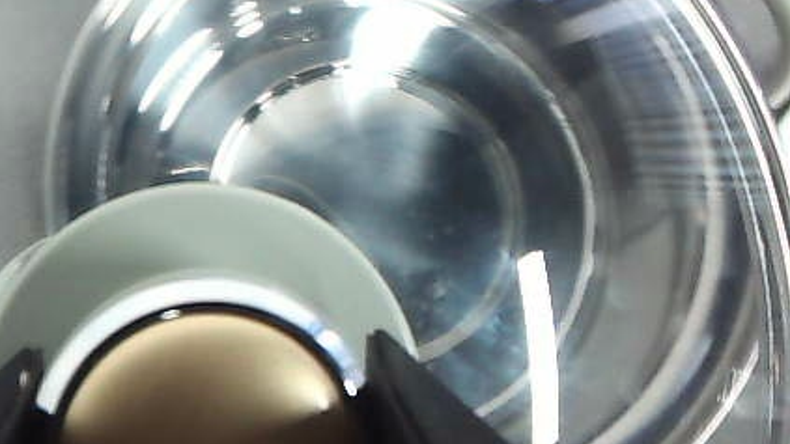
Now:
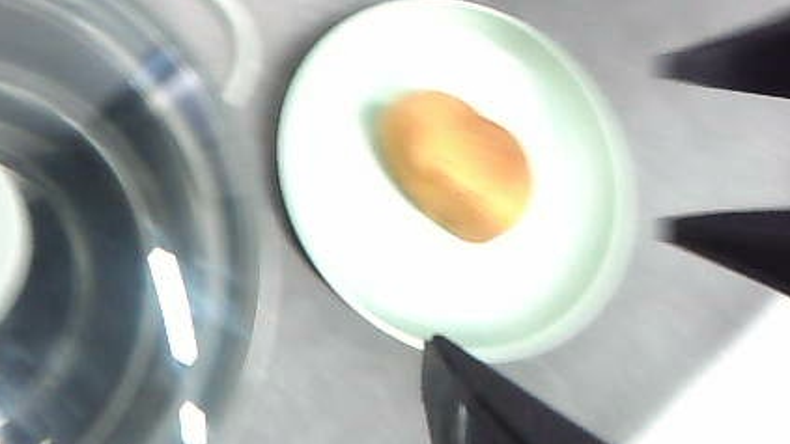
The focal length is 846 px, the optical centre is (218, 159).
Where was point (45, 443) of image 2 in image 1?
hidden
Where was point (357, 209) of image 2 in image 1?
out of view
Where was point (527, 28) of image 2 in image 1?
out of view
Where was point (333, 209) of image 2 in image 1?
out of view
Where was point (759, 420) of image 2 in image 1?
out of view
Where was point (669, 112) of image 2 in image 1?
out of view
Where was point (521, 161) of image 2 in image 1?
out of view
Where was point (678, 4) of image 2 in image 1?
out of view
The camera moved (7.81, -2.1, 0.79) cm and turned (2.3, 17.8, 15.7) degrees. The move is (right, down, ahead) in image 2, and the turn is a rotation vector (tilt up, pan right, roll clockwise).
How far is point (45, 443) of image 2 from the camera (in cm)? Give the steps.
Same point in image 1: hidden, so can't triangulate
Depth ≈ 36.1 cm
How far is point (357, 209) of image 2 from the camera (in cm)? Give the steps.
Same point in image 1: out of view, so can't triangulate
Depth ≈ 47.4 cm
